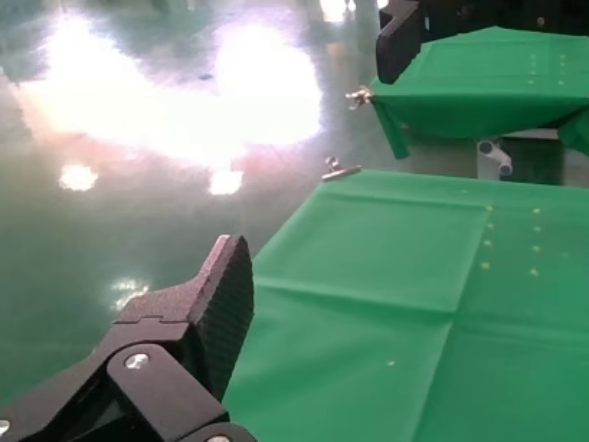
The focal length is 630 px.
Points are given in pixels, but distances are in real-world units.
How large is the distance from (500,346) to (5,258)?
212.8 cm

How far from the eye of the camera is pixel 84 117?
347.9 cm

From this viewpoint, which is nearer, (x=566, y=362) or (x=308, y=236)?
(x=566, y=362)

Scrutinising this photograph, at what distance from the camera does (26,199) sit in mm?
2806

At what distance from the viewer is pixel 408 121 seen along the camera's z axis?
4.979 ft

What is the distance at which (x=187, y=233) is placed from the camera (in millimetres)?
2463

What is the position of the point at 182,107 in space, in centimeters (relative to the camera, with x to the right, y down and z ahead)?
(-57.2, -60.0, 346.1)

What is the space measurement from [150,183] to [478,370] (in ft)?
7.412

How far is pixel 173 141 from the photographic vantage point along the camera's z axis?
313.8 cm

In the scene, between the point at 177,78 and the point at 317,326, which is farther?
the point at 177,78

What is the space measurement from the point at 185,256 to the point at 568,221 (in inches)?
63.46

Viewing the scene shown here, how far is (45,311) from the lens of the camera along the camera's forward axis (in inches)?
85.57

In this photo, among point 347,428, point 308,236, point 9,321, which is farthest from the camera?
point 9,321

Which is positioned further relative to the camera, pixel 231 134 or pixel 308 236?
pixel 231 134

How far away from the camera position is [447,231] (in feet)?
3.193

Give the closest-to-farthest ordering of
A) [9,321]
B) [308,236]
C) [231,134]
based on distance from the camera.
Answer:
[308,236] → [9,321] → [231,134]

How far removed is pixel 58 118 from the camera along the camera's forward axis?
348.6 centimetres

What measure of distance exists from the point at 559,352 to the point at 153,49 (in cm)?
399.8

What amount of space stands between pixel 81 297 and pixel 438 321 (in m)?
1.666

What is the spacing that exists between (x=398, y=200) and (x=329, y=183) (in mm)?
138

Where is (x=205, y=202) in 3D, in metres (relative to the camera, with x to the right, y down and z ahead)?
(-0.346, -0.075, 2.635)

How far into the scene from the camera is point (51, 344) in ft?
6.688

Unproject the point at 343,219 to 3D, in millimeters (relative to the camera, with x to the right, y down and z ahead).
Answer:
(83, -2, 1034)
